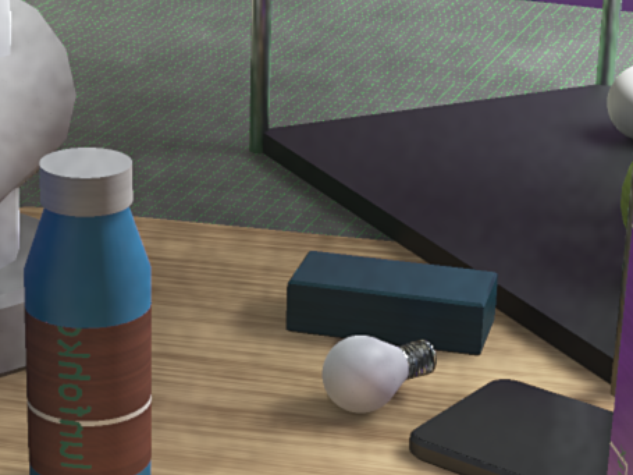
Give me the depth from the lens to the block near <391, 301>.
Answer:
783 millimetres.
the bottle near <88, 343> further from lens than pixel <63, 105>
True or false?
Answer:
False.
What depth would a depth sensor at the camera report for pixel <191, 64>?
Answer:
1165 millimetres.
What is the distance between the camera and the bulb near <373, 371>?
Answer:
715 millimetres.
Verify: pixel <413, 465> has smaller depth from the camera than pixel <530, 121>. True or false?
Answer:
True.
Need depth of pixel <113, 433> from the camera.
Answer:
636 millimetres.
